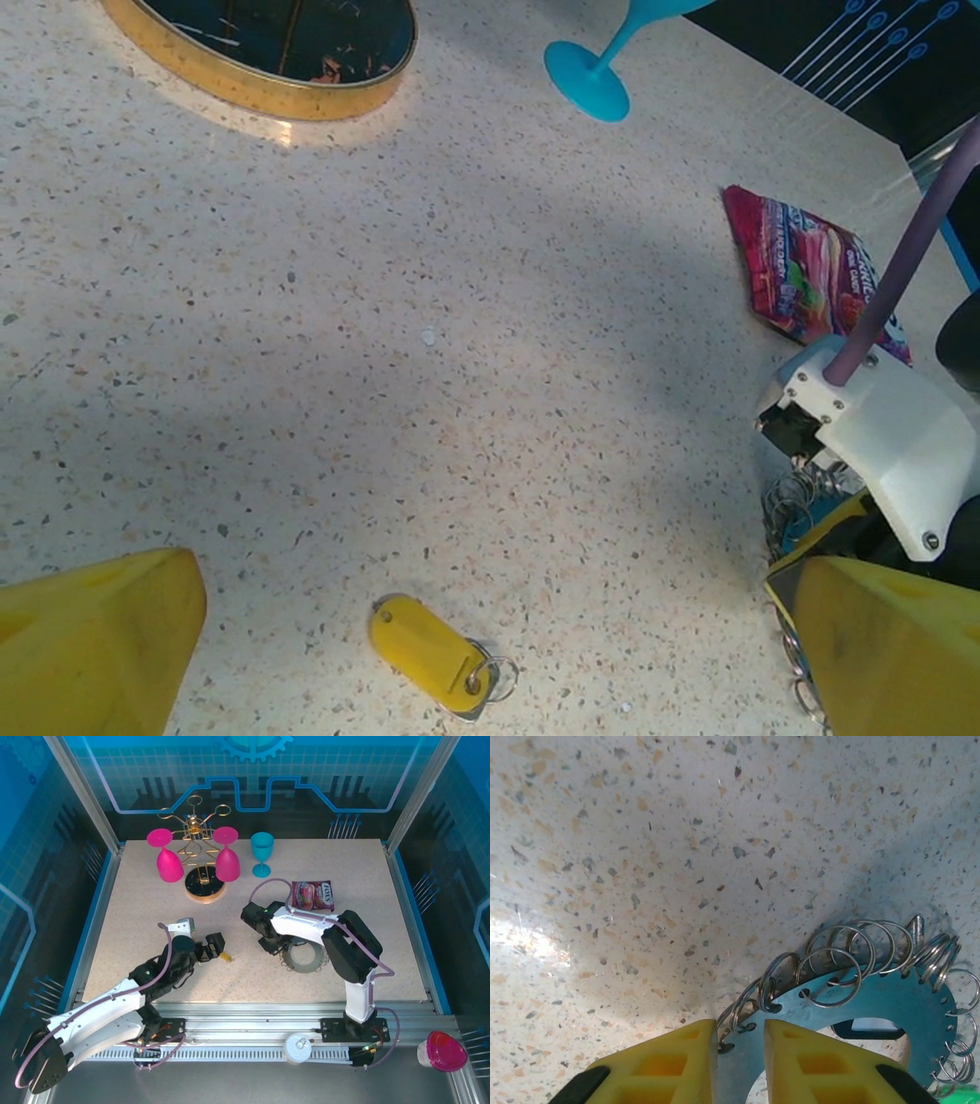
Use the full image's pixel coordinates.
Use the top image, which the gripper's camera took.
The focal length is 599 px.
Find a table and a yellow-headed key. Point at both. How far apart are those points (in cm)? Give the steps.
Table: at (458, 352), depth ≈ 27.4 cm
Yellow-headed key: at (428, 652), depth ≈ 20.7 cm
Offset across the image ≈ 10.6 cm
Depth offset = 27.4 − 20.7 = 6.7 cm
Straight-line distance = √(offset across the image² + depth offset²) = √(10.6² + 6.7²) = 12.5 cm
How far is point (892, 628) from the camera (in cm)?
7.2
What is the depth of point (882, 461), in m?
0.198
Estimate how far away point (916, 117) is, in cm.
70.4
